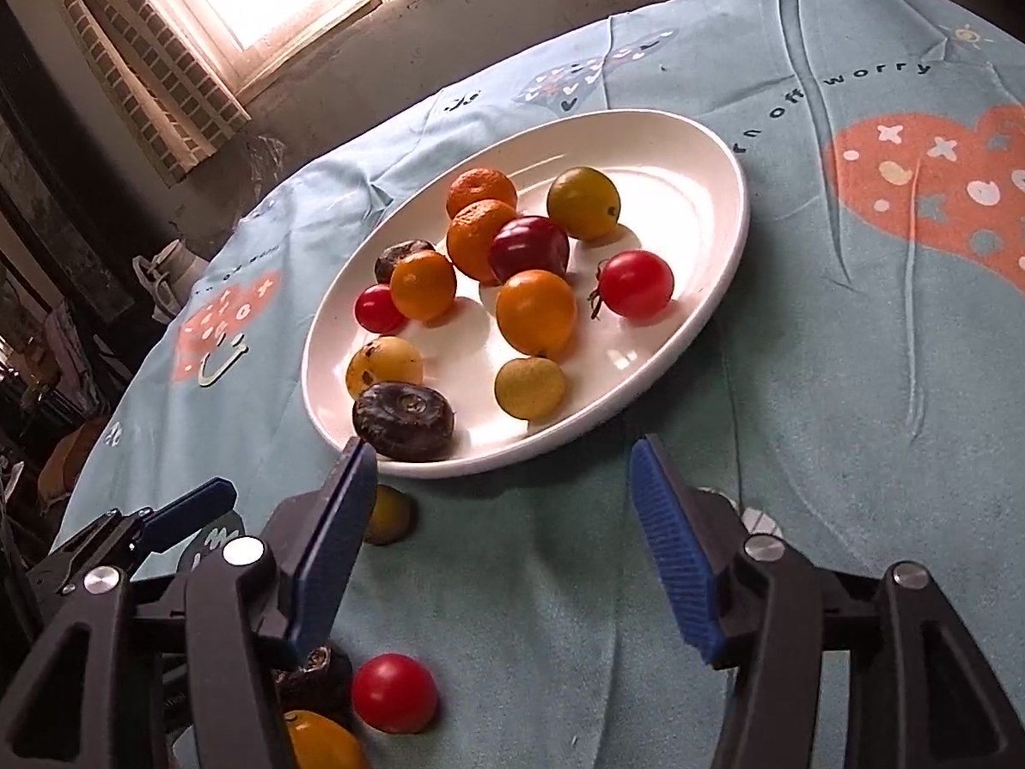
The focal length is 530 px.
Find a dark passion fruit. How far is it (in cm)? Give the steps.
Pixel: (407, 420)
Edges: (352, 412), (452, 431)
Size in pixels = √((452 − 352)² + (431 − 412)²) = 102 px
True size ≈ 4.3 cm
Distance = focal length × true size / size in pixels = 530 × 4.3 / 102 = 22.3 cm
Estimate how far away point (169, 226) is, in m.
1.479
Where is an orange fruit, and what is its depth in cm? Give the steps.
Pixel: (536, 304)
Edges: (495, 308), (576, 318)
Size in pixels = √((576 − 495)² + (318 − 308)²) = 82 px
True size ≈ 3.5 cm
Distance = focal length × true size / size in pixels = 530 × 3.5 / 82 = 22.6 cm
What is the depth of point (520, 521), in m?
0.189
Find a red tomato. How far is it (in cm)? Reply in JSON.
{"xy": [393, 688], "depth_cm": 14.1}
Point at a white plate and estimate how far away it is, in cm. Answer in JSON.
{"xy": [684, 195], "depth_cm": 25.7}
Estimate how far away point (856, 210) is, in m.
0.189
